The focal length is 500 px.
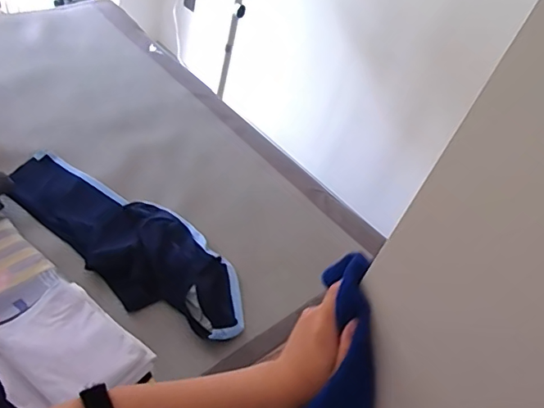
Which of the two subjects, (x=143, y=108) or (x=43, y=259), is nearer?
(x=43, y=259)

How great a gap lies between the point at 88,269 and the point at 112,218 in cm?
15.9

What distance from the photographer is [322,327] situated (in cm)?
43.7

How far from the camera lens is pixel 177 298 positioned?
1.20 meters

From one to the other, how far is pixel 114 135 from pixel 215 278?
69.9cm

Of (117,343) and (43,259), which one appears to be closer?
(117,343)

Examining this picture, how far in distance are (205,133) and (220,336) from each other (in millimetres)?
778

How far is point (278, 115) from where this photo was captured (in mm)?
2347

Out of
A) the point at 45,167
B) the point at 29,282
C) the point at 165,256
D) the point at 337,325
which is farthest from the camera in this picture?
the point at 45,167

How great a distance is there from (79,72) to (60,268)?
38.88 inches

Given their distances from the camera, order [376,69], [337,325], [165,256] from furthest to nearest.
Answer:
[376,69] > [165,256] > [337,325]

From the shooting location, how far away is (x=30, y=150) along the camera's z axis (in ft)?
4.84

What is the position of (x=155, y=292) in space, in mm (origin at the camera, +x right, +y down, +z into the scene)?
(-282, 214, 1184)

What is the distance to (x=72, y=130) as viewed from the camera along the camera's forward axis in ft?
5.24

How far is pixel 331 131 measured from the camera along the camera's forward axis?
7.591 feet

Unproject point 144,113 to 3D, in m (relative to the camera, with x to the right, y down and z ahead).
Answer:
(-0.465, -0.330, 1.774)

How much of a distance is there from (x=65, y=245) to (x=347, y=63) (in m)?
1.55

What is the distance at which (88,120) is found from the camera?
1.66m

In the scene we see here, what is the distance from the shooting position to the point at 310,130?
2324mm

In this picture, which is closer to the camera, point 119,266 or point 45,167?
point 119,266

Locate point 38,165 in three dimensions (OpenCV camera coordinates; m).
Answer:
(-0.694, -0.113, 1.425)

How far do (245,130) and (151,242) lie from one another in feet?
2.68

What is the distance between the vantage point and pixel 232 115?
1.92 metres
